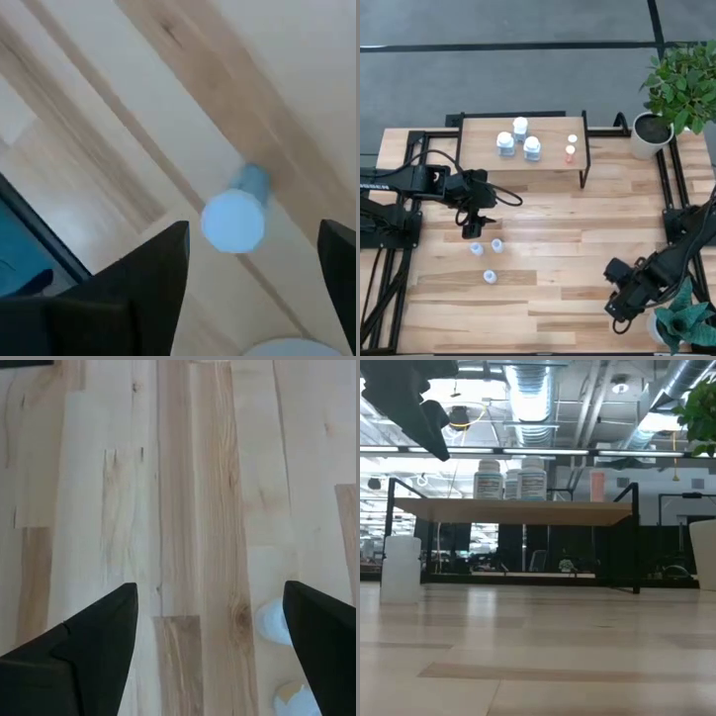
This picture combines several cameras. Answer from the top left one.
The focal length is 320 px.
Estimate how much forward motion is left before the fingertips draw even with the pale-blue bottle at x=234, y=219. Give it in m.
0.024
